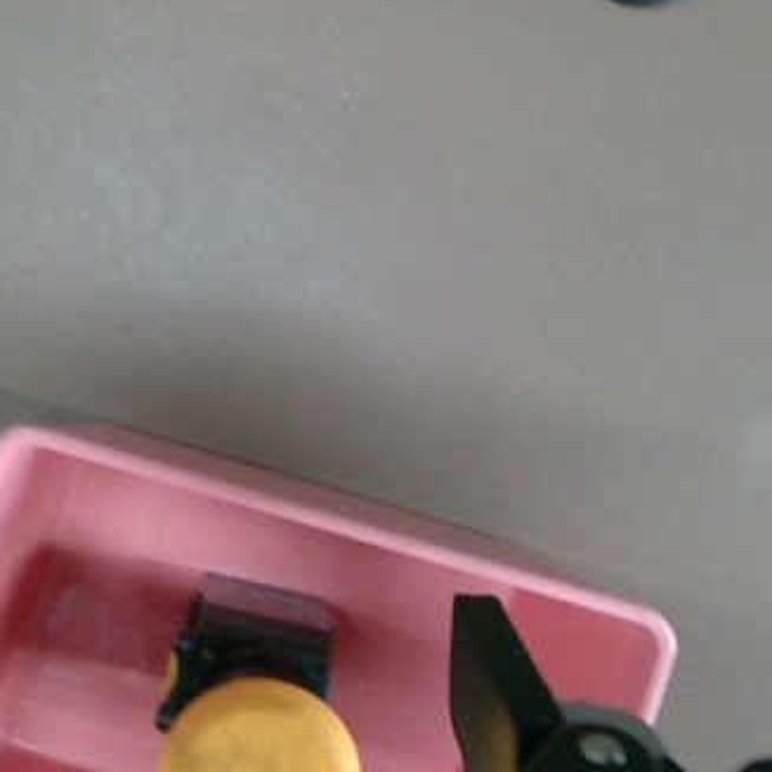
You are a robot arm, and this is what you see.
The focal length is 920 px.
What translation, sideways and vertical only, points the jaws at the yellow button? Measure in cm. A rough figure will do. The move is 1 cm to the right and 3 cm down.
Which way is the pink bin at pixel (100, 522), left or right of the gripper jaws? Left!
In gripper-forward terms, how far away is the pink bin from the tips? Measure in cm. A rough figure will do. 9 cm more.
